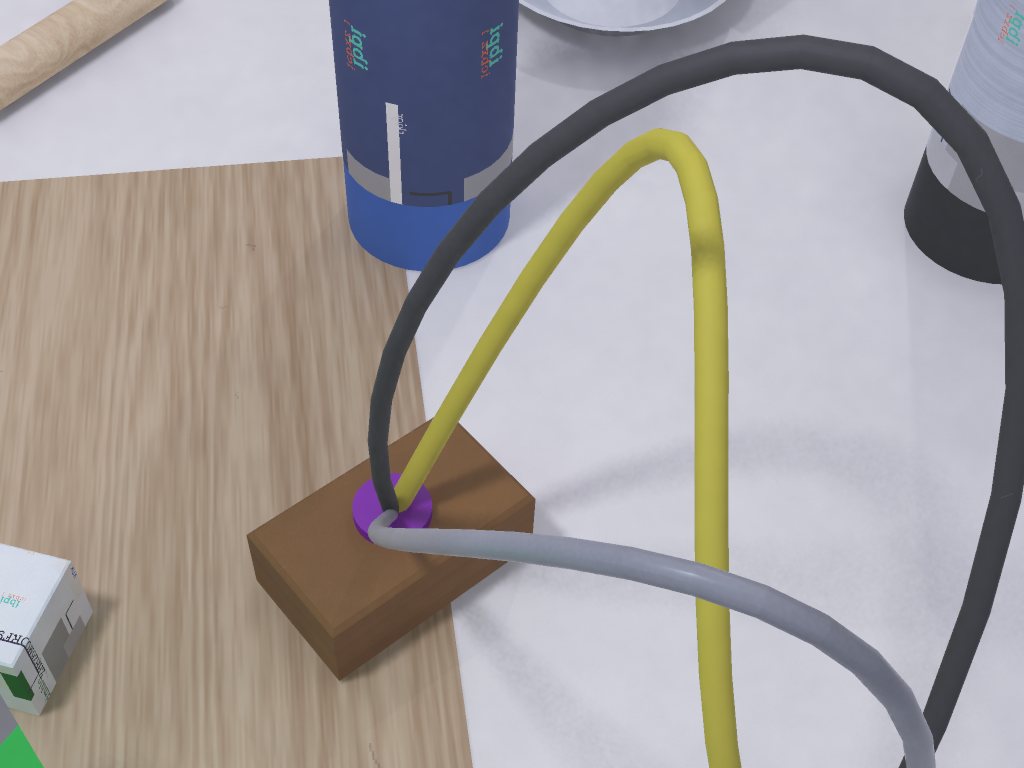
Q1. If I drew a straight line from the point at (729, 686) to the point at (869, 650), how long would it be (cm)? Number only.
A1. 14.2

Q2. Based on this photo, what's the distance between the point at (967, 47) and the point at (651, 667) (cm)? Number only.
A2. 29.0

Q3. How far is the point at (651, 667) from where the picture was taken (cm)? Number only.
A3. 48.4

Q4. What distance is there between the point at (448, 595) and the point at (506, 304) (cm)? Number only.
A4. 12.8

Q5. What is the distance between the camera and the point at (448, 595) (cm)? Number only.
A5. 49.0

